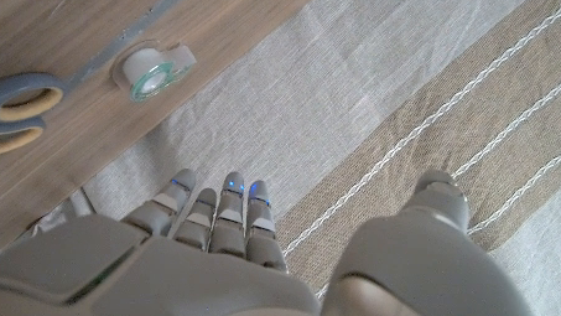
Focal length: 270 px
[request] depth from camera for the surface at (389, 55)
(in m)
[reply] 0.527 meters
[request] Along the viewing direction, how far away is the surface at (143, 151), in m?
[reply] 0.501 meters
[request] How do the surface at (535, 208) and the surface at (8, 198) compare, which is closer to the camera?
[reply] the surface at (8, 198)
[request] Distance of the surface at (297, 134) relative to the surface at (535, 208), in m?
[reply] 0.495 meters
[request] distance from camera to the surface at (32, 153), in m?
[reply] 0.281 meters
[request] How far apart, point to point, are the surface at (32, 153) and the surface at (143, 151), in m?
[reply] 0.220 meters
